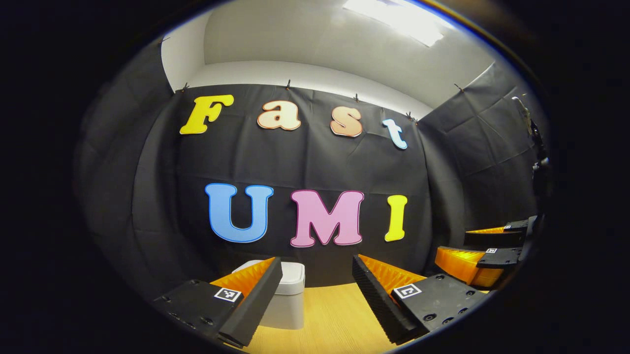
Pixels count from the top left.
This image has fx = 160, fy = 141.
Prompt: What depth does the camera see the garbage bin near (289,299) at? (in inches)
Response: Close to 11.0in.

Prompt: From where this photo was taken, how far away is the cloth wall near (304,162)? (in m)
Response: Approximately 0.763m.

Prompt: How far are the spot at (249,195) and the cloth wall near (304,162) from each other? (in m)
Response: Straight line: 0.323m.

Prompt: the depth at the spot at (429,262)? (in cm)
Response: 72.6cm.

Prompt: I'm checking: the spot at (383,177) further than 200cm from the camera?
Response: no

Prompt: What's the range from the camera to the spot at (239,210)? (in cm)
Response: Approximately 65.5cm.

